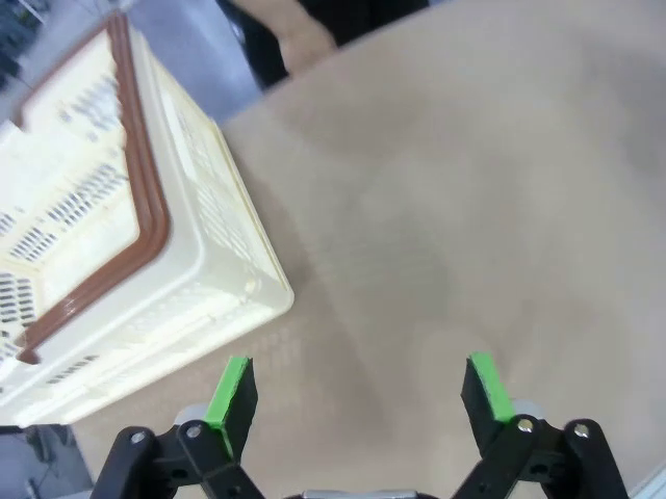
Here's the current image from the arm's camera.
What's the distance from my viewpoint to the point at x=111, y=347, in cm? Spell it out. Twenty-five centimetres.
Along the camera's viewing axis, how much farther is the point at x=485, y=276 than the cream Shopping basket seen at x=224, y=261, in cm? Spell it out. Nine centimetres.
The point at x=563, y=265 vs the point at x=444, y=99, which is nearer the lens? The point at x=563, y=265.
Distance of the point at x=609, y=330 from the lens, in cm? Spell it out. Twenty-eight centimetres.
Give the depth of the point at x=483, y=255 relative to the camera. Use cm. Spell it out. Thirty-three centimetres.
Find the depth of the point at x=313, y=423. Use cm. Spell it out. Thirty-three centimetres.
